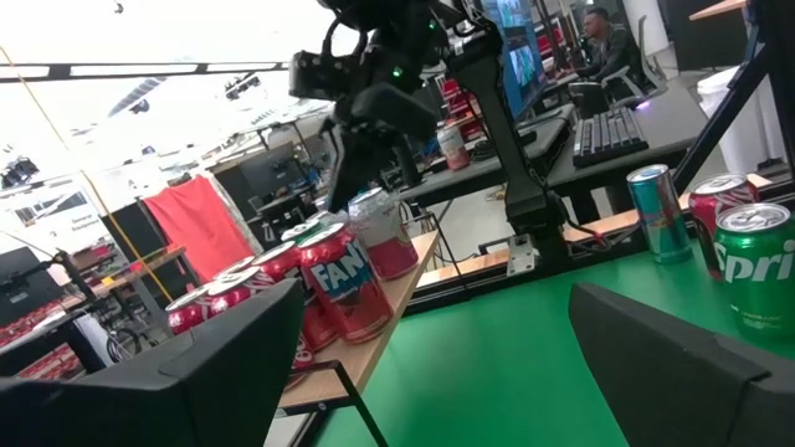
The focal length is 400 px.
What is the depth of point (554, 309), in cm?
59.5
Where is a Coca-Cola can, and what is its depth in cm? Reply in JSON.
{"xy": [724, 191], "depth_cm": 44.4}
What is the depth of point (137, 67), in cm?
319.7
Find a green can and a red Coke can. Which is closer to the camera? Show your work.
Green can: pixel (754, 234), depth ~ 35.6 cm
Red Coke can: pixel (277, 262), depth ~ 43.5 cm
Comparison: 35.6 < 43.5
Closer: green can
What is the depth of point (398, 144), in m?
0.351
